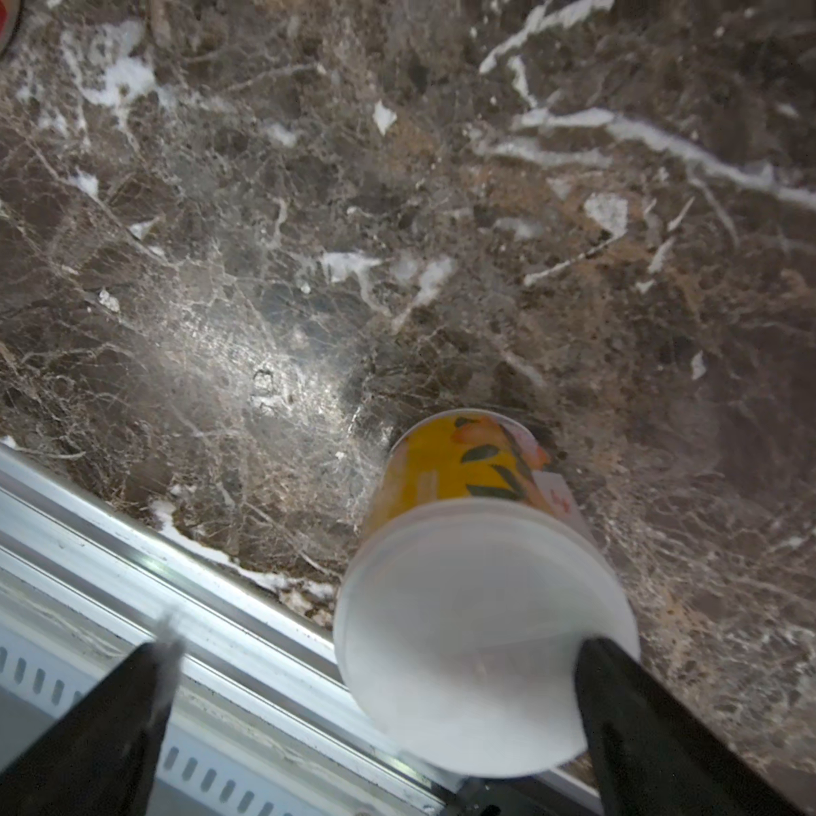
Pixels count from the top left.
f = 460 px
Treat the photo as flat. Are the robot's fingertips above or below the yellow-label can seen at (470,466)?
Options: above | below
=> below
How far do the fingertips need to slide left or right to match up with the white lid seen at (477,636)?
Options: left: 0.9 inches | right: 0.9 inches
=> right: 0.9 inches
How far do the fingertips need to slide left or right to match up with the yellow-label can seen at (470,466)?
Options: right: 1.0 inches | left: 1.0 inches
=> right: 1.0 inches
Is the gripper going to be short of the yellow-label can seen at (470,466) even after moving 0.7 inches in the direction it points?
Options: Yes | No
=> Yes
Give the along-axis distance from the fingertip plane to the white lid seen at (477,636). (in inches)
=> 0.2 inches
